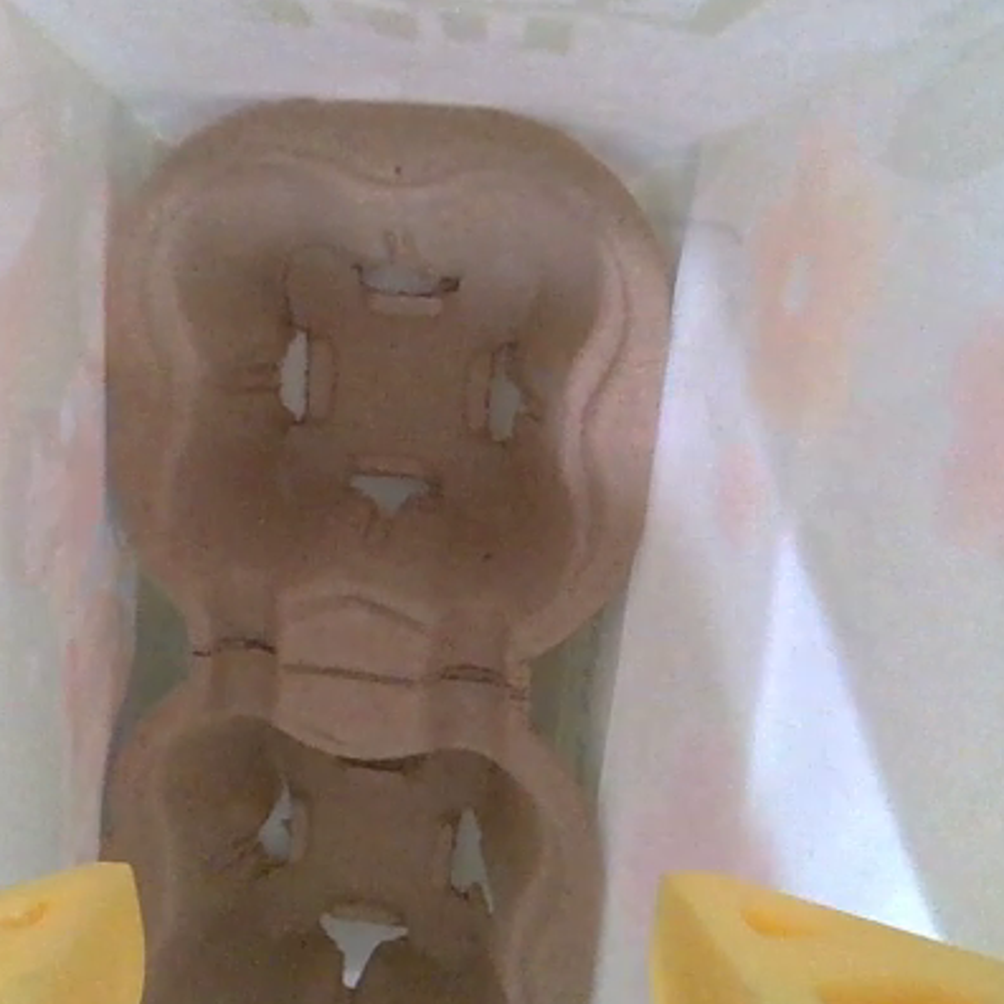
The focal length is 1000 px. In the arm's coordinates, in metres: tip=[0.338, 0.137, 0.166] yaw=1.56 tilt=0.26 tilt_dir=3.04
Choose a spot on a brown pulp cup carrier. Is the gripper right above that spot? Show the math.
Brown pulp cup carrier: at (399, 417)
Going straight down, the gripper lands at: (386, 629)
Error right in the picture ≈ 0.004 m
Error up in the picture ≈ 0.039 m
Picture right, in the arm's axes = (cos(yaw), sin(yaw)) = (cos(1.56), sin(1.56)) = (0.011, 1.000)
Picture up, in the arm's axes = (-sin(yaw), cos(yaw)) = (-1.000, 0.011)
Move = error right × picture right + error up × picture up = 0.004 × (0.011, 1.000) + 0.039 × (-1.000, 0.011) = (-0.039, 0.004) m
New position = tip + move = (0.338, 0.137) + (-0.039, 0.004) = (0.299, 0.141) m
Length of the move = √((-0.039)² + 0.004²) = 0.039 m
Lined up (within 0.02 m)? 0.039 ≥ 0.02, so no
